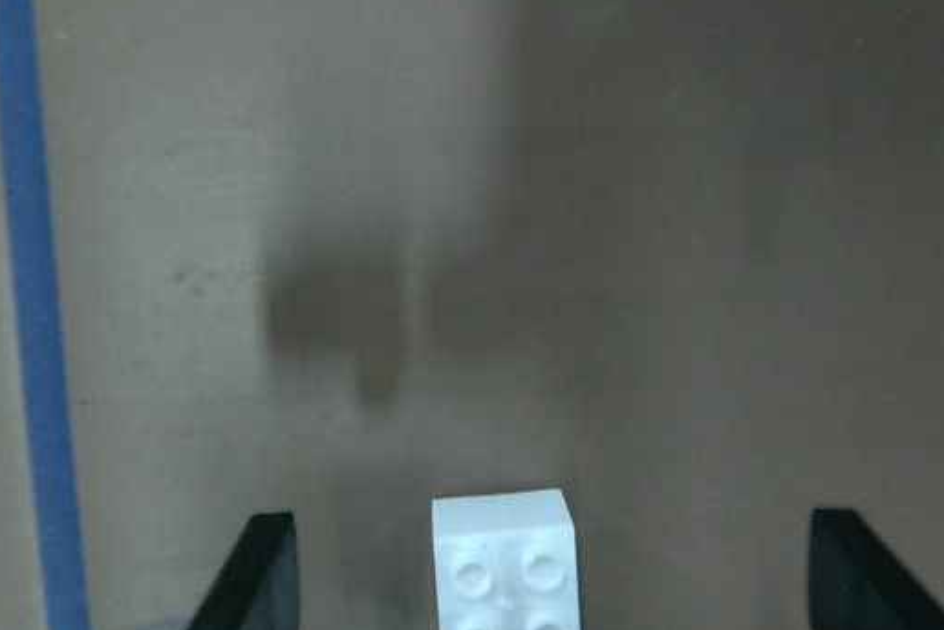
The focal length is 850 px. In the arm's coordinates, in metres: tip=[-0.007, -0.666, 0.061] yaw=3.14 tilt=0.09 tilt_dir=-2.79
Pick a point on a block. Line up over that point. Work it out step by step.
Block: pixel (505, 548)
Going straight down, the gripper lands at: (522, 423)
Error right in the picture ≈ -0.007 m
Error up in the picture ≈ -0.022 m
Picture right, in the arm's axes = (cos(yaw), sin(yaw)) = (cos(3.14), sin(3.14)) = (-1.000, 0.002)
Picture up, in the arm's axes = (-sin(yaw), cos(yaw)) = (-0.002, -1.000)
Move = error right × picture right + error up × picture up = -0.007 × (-1.000, 0.002) + (-0.022) × (-0.002, -1.000) = (0.007, 0.022) m
New position = tip + move = (-0.007, -0.666) + (0.007, 0.022) = (0.000, -0.644) m
Length of the move = √(0.007² + 0.022²) = 0.023 m
Lined up before moving (within 0.02 m)? 0.023 ≥ 0.02, so no
